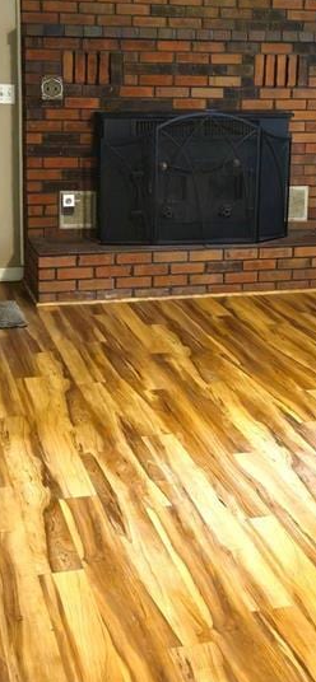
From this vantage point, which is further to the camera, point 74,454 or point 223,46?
point 223,46

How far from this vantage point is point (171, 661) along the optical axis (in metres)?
2.23

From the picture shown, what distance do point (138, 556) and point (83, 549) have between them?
16 cm

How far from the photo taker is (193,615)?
2.40 metres

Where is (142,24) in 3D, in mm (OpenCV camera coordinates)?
(-95, -1837, 5342)

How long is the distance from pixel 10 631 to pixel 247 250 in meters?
3.51

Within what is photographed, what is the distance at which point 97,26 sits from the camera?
17.3ft

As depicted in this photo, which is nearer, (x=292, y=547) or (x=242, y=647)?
(x=242, y=647)

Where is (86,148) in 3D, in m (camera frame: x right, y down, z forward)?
(-0.42, -1.13, 5.45)

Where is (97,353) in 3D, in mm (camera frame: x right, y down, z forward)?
(-276, 49, 4382)

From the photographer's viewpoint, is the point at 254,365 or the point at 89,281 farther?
the point at 89,281

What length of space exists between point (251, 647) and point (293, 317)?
9.67ft

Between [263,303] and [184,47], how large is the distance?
1.59m

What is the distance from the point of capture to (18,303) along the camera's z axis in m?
5.18

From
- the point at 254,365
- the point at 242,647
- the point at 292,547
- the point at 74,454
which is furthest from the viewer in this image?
the point at 254,365

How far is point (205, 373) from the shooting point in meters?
4.13

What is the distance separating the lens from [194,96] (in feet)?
18.2

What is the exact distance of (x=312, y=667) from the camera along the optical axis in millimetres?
2201

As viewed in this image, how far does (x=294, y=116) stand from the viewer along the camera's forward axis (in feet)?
18.9

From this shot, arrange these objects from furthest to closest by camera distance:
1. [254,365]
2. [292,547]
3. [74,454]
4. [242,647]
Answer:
[254,365]
[74,454]
[292,547]
[242,647]

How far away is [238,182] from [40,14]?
149cm

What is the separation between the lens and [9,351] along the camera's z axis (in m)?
4.36

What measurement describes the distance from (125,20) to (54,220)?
123cm
